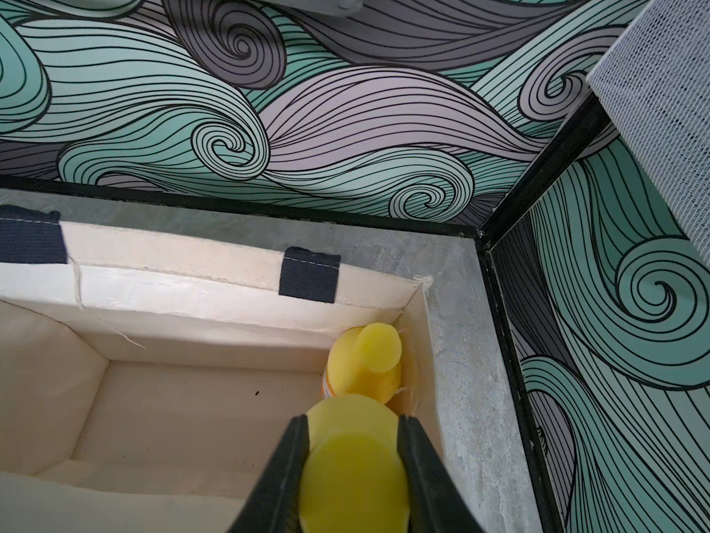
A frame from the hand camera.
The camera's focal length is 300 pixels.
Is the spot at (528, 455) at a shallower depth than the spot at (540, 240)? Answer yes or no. yes
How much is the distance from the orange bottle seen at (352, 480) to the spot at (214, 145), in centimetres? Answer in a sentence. My estimate is 48.8cm.
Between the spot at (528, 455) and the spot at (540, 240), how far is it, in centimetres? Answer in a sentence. It's about 29.3cm.
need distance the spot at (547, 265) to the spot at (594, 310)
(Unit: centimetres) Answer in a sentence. It's about 9.6cm.
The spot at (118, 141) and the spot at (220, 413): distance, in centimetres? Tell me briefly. Close to 40.5cm.
